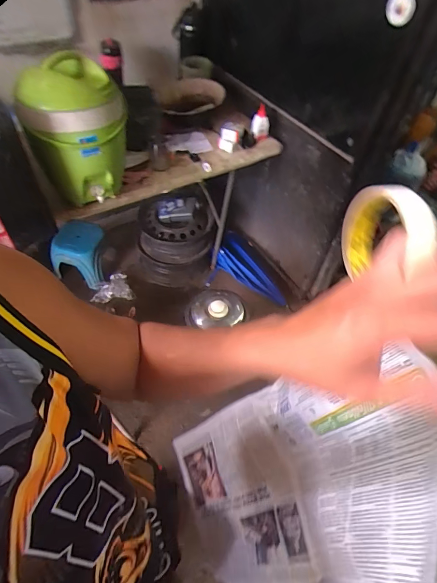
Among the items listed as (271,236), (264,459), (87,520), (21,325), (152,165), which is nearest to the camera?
(21,325)

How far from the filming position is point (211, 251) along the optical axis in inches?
79.65

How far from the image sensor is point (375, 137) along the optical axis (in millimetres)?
1237

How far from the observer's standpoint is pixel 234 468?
66.7cm

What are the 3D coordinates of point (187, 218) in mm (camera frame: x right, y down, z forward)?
(-163, -383, 1825)

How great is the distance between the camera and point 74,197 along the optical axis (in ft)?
3.687

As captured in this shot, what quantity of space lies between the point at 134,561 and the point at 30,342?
272 mm

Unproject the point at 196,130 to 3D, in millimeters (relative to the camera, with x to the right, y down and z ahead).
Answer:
(-99, -709, 1542)

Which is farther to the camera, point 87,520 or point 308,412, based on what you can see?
point 308,412

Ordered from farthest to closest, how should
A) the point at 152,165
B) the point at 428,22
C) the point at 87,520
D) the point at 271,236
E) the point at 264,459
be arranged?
the point at 271,236
the point at 152,165
the point at 428,22
the point at 264,459
the point at 87,520

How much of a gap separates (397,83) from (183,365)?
118.3cm

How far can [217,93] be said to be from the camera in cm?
163.7

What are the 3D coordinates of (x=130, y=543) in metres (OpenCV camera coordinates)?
(-0.088, 0.252, 0.350)

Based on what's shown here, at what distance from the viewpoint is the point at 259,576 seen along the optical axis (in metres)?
0.596

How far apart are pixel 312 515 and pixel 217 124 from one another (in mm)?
1491

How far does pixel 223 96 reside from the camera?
1.637 m

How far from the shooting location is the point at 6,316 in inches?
8.94

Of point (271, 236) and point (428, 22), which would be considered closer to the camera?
point (428, 22)

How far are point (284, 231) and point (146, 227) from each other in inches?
30.71

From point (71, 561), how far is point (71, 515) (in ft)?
0.139

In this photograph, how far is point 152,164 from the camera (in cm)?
133.2

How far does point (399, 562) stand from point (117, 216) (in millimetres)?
2287

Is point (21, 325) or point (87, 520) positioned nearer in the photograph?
point (21, 325)
